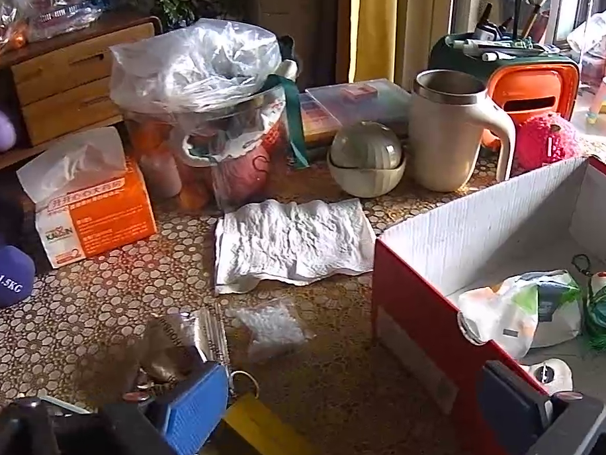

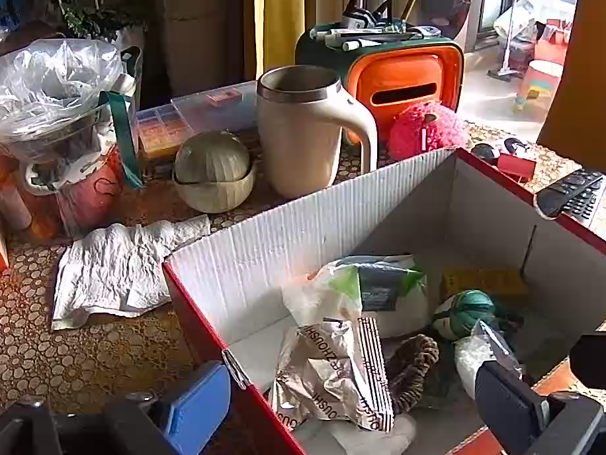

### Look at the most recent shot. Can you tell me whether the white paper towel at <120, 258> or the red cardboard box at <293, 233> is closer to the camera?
The nearer one is the red cardboard box.

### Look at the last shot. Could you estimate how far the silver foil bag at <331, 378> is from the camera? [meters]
Estimated at 0.306 m.

